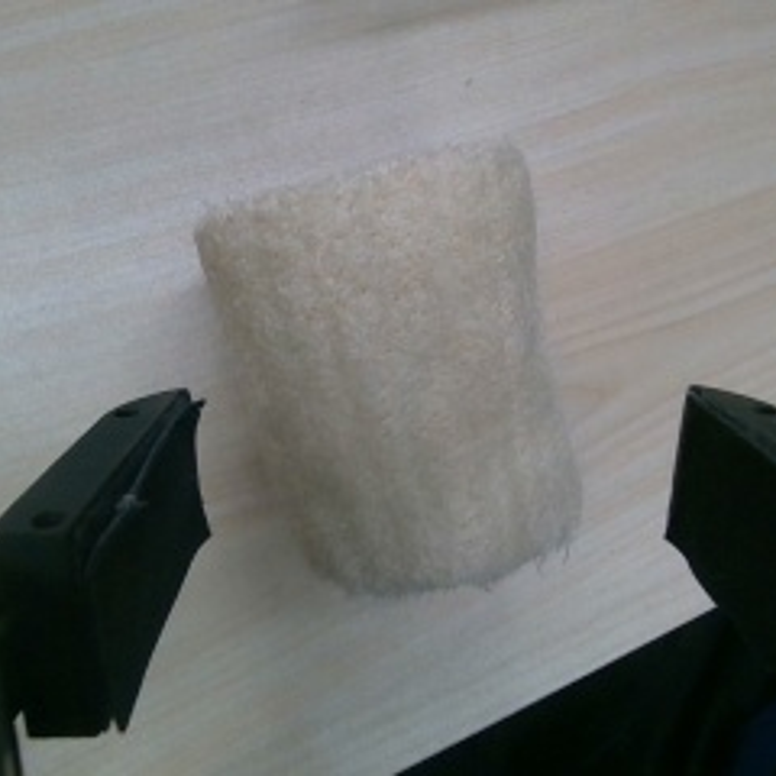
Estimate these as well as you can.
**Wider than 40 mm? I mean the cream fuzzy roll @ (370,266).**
Yes

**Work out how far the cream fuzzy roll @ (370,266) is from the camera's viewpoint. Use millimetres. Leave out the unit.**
115

